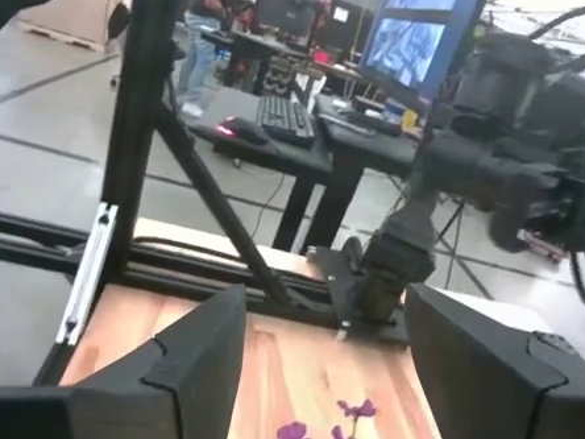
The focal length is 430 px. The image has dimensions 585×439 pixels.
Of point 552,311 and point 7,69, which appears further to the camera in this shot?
point 7,69

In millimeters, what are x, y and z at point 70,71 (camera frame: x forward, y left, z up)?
(4216, 2211, 1469)

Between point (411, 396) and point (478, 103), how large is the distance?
351mm

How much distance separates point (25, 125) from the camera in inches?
110.70

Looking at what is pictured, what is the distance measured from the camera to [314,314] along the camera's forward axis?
574 mm

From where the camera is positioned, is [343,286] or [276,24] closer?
[343,286]

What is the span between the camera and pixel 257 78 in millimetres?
3492

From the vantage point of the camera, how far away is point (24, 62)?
13.167 ft

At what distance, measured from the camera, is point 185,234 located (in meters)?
0.68

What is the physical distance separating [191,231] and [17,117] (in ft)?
9.39

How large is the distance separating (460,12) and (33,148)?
2.58 m

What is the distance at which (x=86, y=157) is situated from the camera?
8.853ft

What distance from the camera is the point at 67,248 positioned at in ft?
1.75

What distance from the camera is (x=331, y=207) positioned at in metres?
1.13

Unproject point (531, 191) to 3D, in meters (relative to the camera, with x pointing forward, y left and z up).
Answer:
(0.274, -0.153, 0.018)

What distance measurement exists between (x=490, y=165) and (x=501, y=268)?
3.41m

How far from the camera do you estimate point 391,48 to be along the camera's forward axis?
1138mm

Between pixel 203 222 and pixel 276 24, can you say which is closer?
pixel 203 222

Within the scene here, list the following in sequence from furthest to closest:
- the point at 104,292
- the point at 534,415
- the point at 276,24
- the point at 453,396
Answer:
the point at 276,24, the point at 104,292, the point at 453,396, the point at 534,415

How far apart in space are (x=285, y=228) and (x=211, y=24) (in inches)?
102.63

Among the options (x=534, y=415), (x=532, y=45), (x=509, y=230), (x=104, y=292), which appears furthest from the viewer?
(x=104, y=292)

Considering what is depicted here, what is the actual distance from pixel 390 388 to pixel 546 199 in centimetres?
32.6

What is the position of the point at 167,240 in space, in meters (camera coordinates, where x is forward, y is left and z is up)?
(0.617, 0.181, -0.031)
